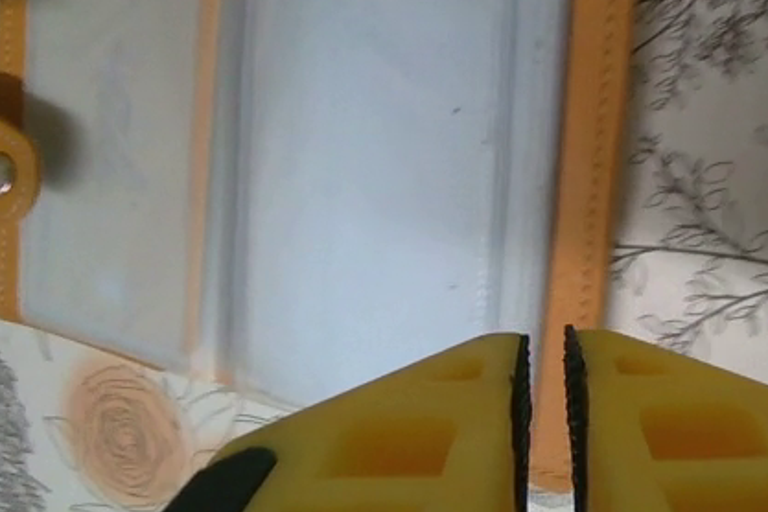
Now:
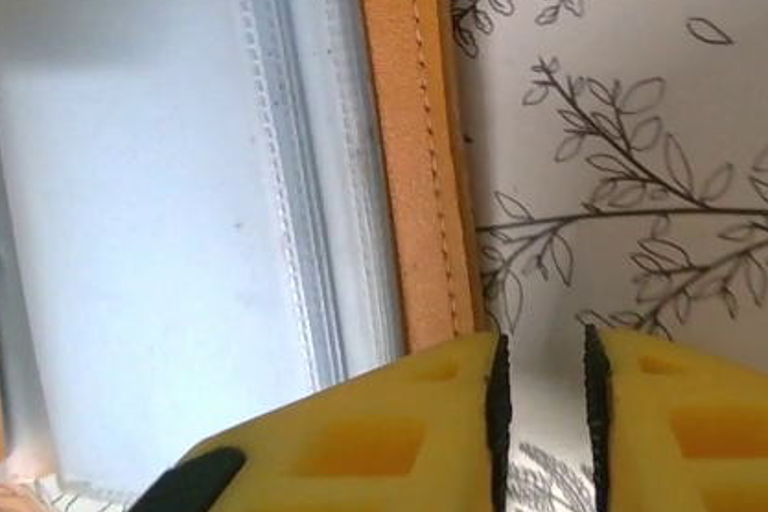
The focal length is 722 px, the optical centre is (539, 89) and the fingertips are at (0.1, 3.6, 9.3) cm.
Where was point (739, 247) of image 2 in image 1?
[767, 287]
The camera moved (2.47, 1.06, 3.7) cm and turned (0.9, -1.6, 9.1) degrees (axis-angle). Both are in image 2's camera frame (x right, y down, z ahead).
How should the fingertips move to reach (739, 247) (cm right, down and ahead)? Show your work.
Match in image 1: (767, 287)
Lens distortion: small
With the camera's turn undone = (767, 287) rotated by (-0.9, 1.6, -9.1) degrees = (820, 260)
Disparity in x = 820 − 739 = 81 px
Pixels from centre = 820 − 539 = 281 px
Depth = (focal length × move right − pixels from centre × move ahead) / disparity = (722 × 2.47 − 281 × 3.7) / 81 = (1783.34 − 1039.7) / 81 = 743.64 / 81 = 9.2 cm
Right of the camera = (x − centre x) × depth / focal length = (739 − 539) × 9.2 / 722 = 2.5 cm
Down from the camera = (y − centre y) × depth / focal length = (247 − 89) × 9.2 / 722 = 2.0 cm
Offset = (right, down, depth) − fingertips = (2.5, 2.0, 9.2) − (0.1, 3.6, 9.3) = (2.4, -1.6, -0.1) cm
If I closed now, would that point be between the fingertips? maybe
